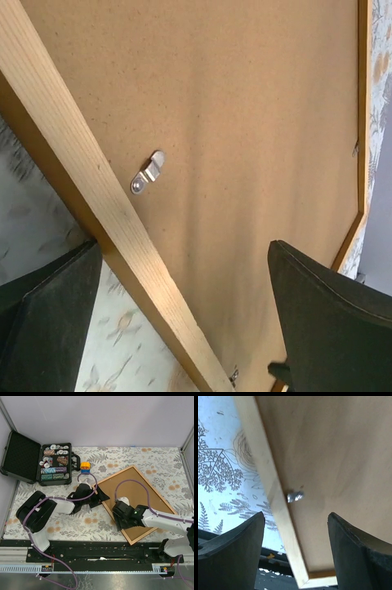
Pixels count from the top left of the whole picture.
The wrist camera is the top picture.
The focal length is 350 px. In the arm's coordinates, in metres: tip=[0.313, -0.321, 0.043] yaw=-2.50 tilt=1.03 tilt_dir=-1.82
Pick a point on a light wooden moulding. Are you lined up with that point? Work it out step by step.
Light wooden moulding: at (64, 147)
Spot straight below the gripper: (155, 233)
Offset right in the picture ≈ -0.041 m
Offset up in the picture ≈ 0.045 m
Picture right, in the arm's axes = (cos(yaw), sin(yaw)) = (cos(-2.50), sin(-2.50)) = (-0.801, -0.598)
Picture up, in the arm's axes = (-sin(yaw), cos(yaw)) = (0.598, -0.801)
Move = offset right · picture right + offset up · picture up = -0.041 · (-0.801, -0.598) + 0.045 · (0.598, -0.801) = (0.060, -0.012) m
Target = tip + move = (0.313, -0.321) + (0.060, -0.012) = (0.373, -0.333) m
Distance to move = √(0.060² + (-0.012)²) = 0.061 m
Lined up (within 0.02 m)? 0.061 ≥ 0.02, so no
